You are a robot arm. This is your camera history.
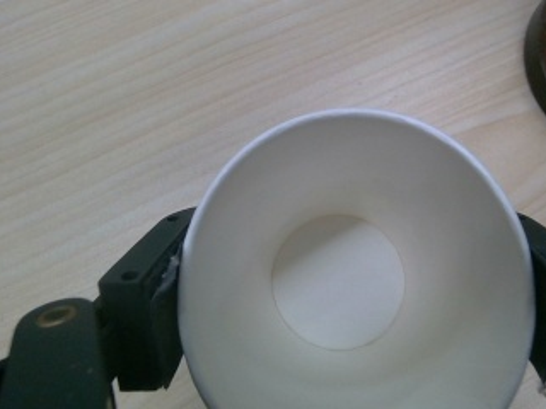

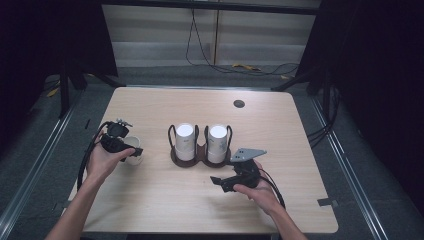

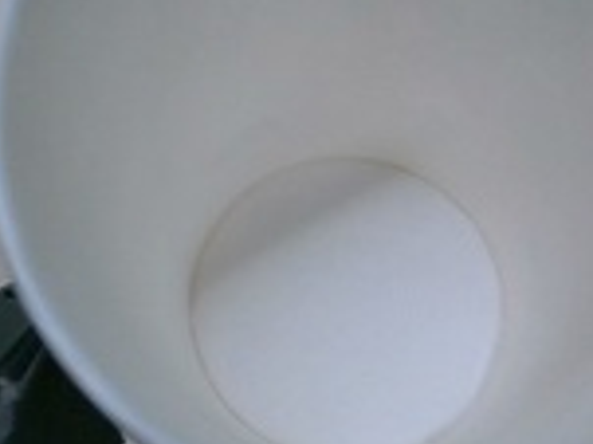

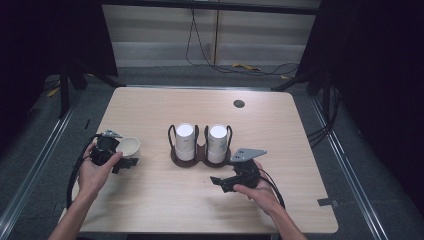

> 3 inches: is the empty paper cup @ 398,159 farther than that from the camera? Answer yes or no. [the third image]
Yes.
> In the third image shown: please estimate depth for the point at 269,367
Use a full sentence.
Along the camera's viewing axis, the point at 269,367 is 5.7 inches out.
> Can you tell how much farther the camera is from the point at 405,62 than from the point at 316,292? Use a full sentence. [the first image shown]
The depth offset of the point at 405,62 relative to the point at 316,292 is 1.2 inches.
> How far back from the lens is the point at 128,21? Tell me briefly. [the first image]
The depth of the point at 128,21 is 7.4 inches.
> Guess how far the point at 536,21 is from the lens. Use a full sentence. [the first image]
From where the picture was taken, the point at 536,21 is about 6.2 inches away.
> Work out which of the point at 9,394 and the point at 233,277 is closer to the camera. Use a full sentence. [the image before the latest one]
Checking the point at 9,394 against the point at 233,277, the one with less depth is the point at 9,394.
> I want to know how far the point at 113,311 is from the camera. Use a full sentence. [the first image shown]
By my estimate, the point at 113,311 is 2.7 inches from the camera.
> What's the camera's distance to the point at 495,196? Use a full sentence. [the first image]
Relative to the camera, the point at 495,196 sits at a depth of 2.9 inches.
